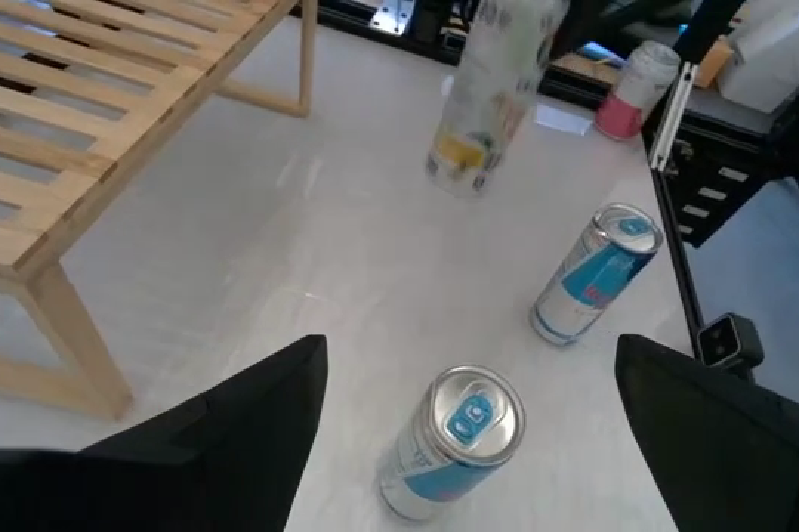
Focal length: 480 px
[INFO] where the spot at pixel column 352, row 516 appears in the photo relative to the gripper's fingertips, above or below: Below.
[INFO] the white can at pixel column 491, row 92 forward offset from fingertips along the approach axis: 34 cm.
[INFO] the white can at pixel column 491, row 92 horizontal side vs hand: Right.
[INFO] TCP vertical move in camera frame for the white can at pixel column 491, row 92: Up.
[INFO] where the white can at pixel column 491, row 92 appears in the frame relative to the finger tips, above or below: Above.
